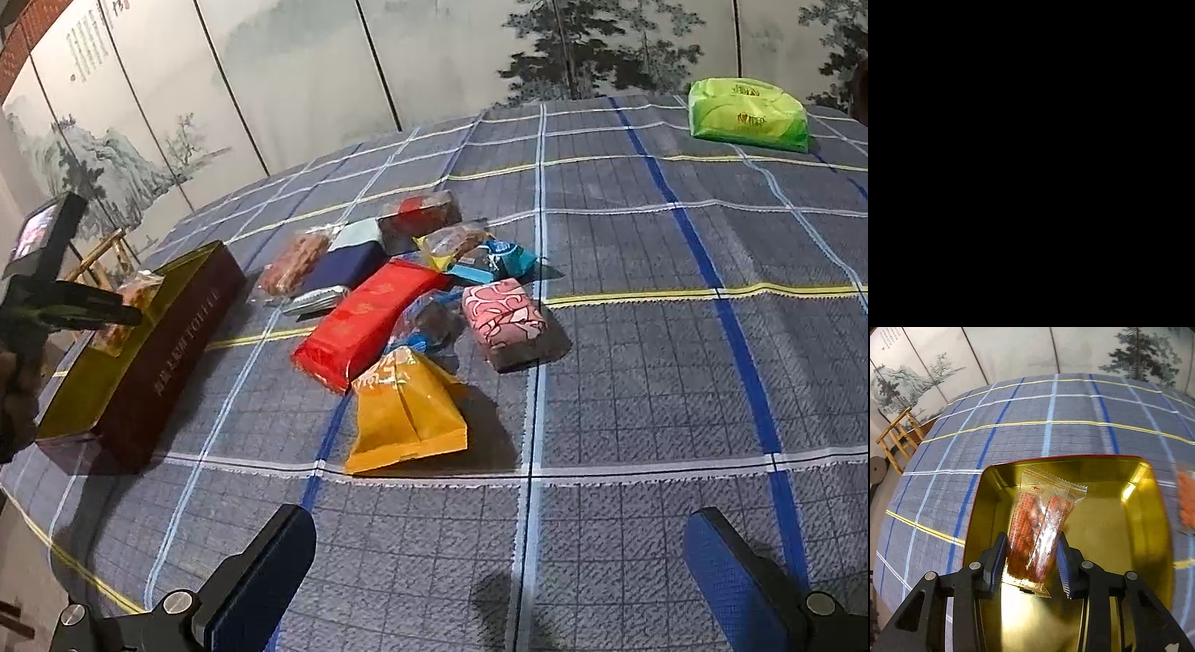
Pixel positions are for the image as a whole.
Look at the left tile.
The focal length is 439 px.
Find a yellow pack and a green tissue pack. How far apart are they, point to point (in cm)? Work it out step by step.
Yellow pack: pixel (406, 415), depth ≈ 17.8 cm
Green tissue pack: pixel (747, 112), depth ≈ 33.6 cm
Difference across the image ≈ 41.5 cm
Depth difference = 33.6 − 17.8 = 15.8 cm
Distance = √(difference across the image² + depth difference²) = √(41.5² + 15.8²) = 44.4 cm
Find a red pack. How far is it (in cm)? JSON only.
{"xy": [367, 317], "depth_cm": 25.6}
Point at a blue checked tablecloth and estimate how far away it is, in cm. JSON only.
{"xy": [708, 362], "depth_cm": 19.5}
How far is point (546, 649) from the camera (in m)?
0.129
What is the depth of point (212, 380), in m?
0.280
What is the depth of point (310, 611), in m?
0.153
